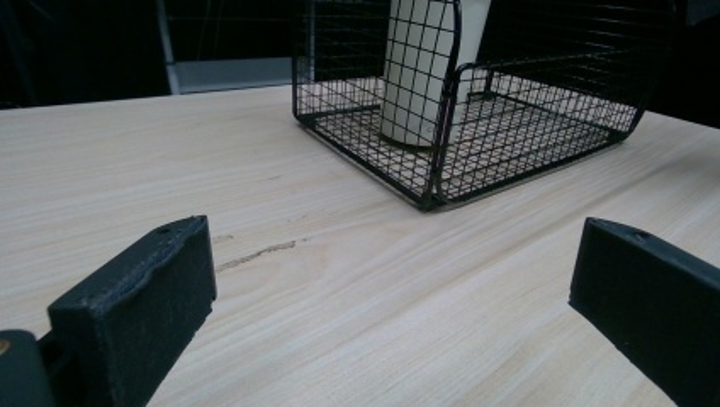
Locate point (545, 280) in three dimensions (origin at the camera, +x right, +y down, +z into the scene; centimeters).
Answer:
(10.5, 4.4, 20.8)

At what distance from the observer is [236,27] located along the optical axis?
1.851 meters

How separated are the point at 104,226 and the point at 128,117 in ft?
0.709

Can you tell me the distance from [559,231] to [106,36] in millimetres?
1812

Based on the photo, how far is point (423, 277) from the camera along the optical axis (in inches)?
8.06

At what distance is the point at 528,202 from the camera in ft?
0.928

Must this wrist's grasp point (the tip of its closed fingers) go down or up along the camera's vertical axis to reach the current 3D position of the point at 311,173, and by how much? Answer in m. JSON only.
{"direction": "up", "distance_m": 0.032}

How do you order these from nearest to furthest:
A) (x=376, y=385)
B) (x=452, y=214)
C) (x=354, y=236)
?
(x=376, y=385) < (x=354, y=236) < (x=452, y=214)

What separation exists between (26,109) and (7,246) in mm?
279

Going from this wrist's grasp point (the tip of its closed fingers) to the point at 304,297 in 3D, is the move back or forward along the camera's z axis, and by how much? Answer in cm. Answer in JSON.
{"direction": "forward", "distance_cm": 7.3}

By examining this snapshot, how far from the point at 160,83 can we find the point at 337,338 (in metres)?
1.870

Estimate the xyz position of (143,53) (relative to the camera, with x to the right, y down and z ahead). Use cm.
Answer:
(-93.9, -65.3, 158.4)

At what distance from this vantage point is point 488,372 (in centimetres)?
15.5

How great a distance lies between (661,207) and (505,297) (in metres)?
0.192

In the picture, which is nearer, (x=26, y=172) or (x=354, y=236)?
(x=354, y=236)

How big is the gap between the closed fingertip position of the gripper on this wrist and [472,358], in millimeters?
86

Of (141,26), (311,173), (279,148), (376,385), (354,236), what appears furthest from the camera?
(141,26)

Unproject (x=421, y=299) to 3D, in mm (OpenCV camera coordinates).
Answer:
(32, 49, 190)

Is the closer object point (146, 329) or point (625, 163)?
point (146, 329)

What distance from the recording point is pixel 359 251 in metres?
0.220

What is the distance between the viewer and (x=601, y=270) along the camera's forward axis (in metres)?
0.072

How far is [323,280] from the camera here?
0.198 meters

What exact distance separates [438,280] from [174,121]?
33.3cm

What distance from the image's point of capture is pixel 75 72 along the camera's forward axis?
56.23 inches

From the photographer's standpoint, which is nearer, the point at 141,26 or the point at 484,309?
the point at 484,309

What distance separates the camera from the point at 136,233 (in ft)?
0.735

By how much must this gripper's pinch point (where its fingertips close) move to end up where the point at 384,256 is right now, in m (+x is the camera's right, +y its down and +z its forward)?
(0.005, 0.024, 0.104)
